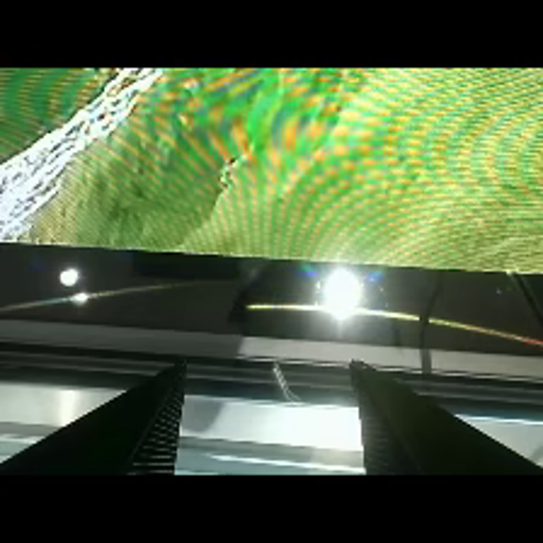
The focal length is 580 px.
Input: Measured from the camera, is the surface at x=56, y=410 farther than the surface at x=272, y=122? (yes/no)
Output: yes
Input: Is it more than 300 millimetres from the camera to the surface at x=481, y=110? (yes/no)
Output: no
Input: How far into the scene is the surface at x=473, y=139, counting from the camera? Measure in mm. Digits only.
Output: 227
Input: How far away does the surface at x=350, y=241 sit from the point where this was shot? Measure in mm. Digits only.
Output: 254
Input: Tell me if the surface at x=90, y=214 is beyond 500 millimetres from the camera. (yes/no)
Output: no
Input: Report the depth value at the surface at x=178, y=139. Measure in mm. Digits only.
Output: 245
